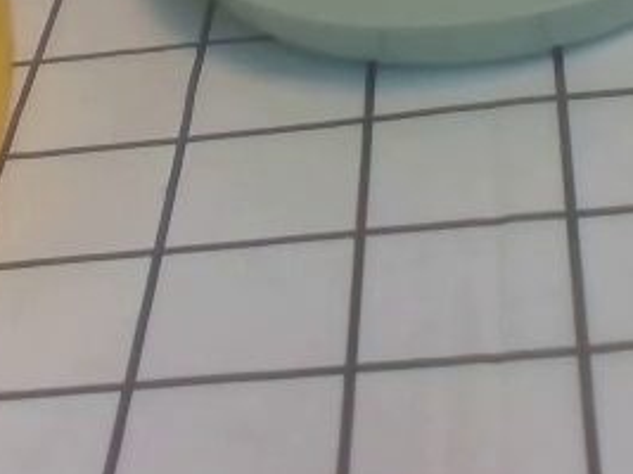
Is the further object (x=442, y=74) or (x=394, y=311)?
(x=442, y=74)

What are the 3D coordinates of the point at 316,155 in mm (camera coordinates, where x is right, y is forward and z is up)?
(0, 391, 22)

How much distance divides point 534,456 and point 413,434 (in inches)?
1.07

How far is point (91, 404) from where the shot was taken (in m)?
0.341

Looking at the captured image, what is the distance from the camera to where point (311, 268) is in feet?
1.176

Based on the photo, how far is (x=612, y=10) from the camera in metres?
0.392

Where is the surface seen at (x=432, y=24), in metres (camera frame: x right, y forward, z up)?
(0.032, 0.388, 0.058)

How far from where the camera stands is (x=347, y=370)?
0.331 meters

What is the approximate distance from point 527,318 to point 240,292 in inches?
2.85

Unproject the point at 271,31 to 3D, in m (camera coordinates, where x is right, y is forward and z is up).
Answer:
(-0.013, 0.422, 0.061)

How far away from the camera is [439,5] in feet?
1.399

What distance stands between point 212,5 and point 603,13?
5.14 inches

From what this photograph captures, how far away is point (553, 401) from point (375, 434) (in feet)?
0.129

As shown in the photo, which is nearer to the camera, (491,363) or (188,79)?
(491,363)

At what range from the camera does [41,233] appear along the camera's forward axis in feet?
1.279

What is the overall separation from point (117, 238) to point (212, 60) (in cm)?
7.8

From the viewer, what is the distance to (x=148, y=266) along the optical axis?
0.372 metres

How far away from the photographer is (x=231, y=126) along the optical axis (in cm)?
40.9

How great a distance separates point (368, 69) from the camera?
1.362 feet

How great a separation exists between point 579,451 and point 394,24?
0.462ft
